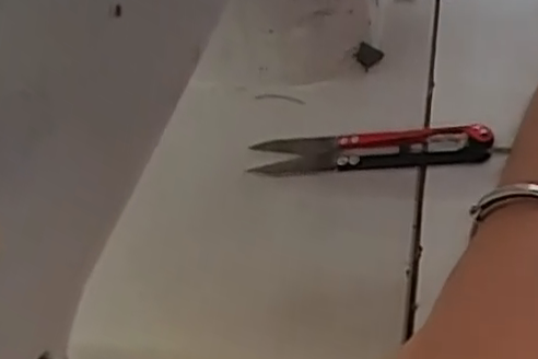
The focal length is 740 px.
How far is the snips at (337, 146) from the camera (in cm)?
32.8
